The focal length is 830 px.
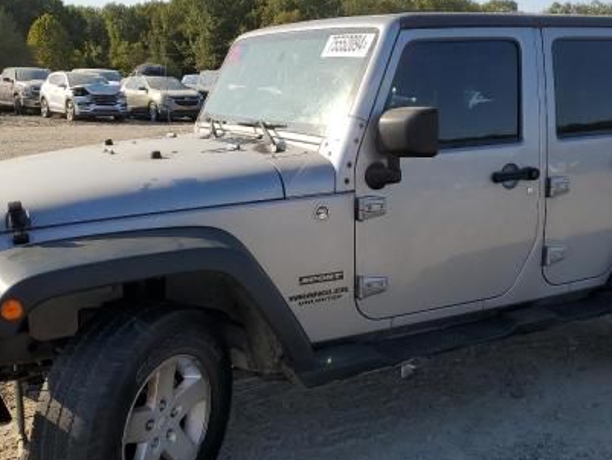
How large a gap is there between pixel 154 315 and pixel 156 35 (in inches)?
2629

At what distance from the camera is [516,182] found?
13.4ft

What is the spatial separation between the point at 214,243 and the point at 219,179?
0.32 metres

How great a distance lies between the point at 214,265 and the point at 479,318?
1.69m

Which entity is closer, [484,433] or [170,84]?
[484,433]

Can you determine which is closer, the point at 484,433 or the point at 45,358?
the point at 45,358

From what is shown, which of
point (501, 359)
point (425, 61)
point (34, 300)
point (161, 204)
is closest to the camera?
point (34, 300)

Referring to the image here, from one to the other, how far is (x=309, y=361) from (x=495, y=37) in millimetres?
1859

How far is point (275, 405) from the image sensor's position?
439 cm

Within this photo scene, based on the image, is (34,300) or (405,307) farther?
(405,307)

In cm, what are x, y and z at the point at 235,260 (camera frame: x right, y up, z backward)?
(-27, -12, -313)

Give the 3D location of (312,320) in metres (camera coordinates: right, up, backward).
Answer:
(0.03, -0.39, -3.57)

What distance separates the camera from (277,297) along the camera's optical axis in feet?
10.8

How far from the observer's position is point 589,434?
13.4 feet

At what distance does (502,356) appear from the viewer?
5.10 m

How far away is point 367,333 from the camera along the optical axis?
378 centimetres

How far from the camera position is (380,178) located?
3564 mm

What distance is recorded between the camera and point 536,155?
4153 mm

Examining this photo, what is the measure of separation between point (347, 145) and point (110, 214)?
106 cm

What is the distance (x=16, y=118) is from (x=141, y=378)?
2682 cm

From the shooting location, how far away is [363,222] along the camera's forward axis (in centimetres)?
360

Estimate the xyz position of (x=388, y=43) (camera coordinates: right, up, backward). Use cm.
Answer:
(37, 84, -371)

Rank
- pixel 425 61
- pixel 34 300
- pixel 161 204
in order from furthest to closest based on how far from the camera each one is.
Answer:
pixel 425 61, pixel 161 204, pixel 34 300
